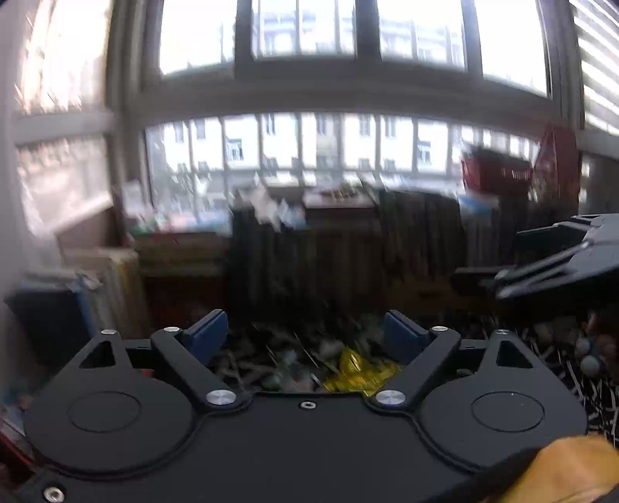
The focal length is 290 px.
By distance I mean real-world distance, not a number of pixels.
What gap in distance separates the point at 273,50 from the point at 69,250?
2.472 feet

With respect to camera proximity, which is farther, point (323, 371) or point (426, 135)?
point (426, 135)

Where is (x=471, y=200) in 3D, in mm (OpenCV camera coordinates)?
(427, -115, 661)

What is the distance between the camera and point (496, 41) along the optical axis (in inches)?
22.53

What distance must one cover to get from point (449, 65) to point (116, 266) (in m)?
0.987

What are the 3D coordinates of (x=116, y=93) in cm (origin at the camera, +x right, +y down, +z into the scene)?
(-59.4, -46.7, 66.2)

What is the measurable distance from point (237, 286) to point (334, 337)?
0.843 feet

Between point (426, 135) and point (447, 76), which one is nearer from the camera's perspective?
point (447, 76)

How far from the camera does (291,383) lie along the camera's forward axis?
0.503 metres

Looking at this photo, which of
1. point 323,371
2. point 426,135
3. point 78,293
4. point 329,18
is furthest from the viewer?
point 426,135

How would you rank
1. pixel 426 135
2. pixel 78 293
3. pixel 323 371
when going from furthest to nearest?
pixel 426 135
pixel 323 371
pixel 78 293

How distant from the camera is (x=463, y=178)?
2.376ft

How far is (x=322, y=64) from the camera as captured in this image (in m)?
0.645

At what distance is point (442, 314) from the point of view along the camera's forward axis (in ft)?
2.199

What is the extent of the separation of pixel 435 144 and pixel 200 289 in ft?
2.521

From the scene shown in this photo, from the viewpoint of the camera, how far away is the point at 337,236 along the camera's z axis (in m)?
0.676

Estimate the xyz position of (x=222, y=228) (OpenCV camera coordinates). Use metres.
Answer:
(-0.193, -0.036, 0.637)

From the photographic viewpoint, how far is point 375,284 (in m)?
0.689

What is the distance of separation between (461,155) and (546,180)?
290 millimetres

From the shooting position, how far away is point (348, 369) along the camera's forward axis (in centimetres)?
49.4

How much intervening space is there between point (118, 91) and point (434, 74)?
0.932 metres

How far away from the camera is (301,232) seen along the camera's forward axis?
2.170ft
